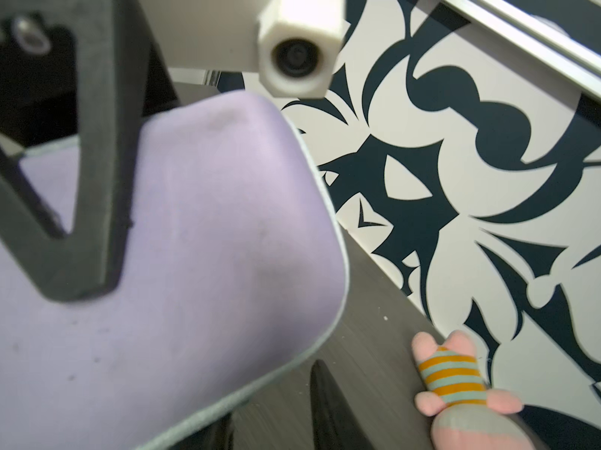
What's the distance to point (450, 276) from the camera position? Answer in centimetres.
Approx. 54.7cm

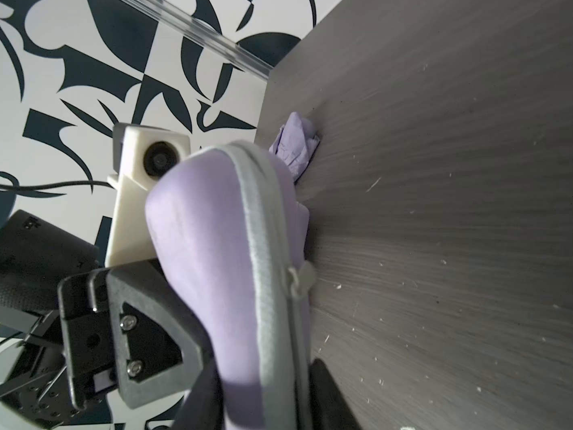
What's the distance to point (298, 121) from the camera position? Answer in centimetres.
Approx. 41.0cm

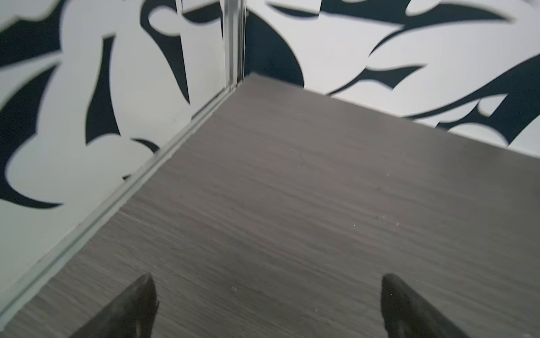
What's the distance to point (487, 328) from the camera position? Answer in centimetres.
Approx. 20.4cm

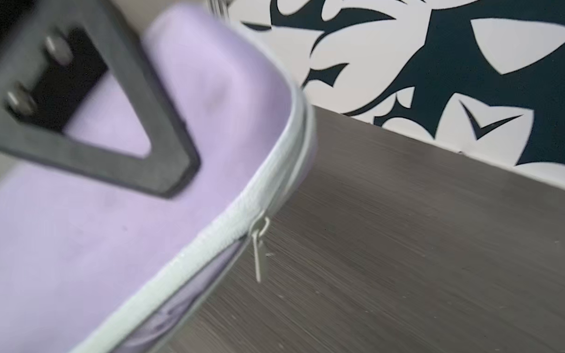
What's the distance to point (186, 40) from the camera position? Answer in centimetres.
Approx. 10.7cm

